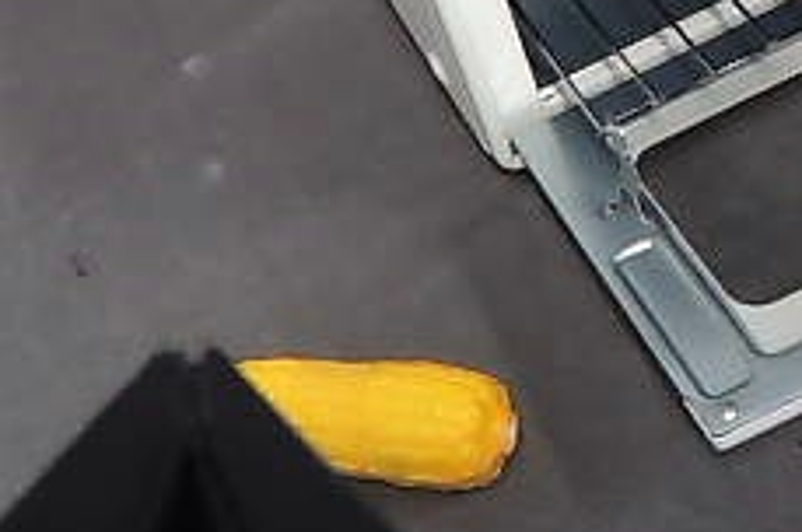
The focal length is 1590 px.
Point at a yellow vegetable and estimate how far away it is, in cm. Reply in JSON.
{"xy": [397, 421], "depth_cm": 57.3}
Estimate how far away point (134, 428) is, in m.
0.113
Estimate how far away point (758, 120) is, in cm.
64.6
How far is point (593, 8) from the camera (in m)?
0.628
